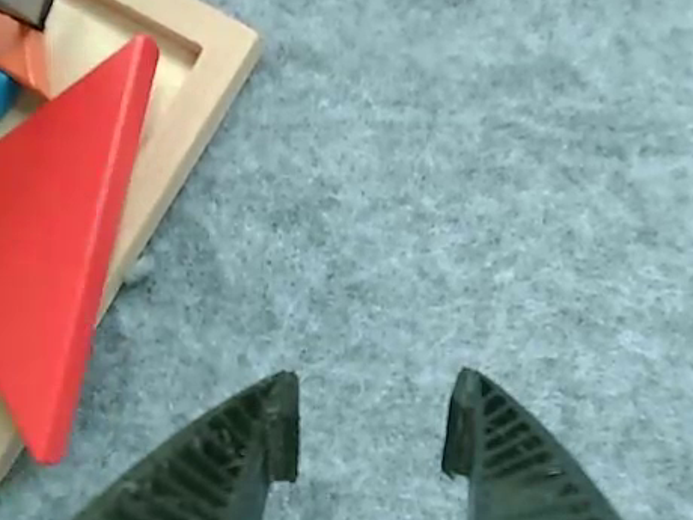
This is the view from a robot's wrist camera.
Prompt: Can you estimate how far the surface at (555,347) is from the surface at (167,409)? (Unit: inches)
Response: I'd say 3.5 in.

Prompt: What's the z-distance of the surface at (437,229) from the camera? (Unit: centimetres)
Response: I'd estimate 16.1 cm.

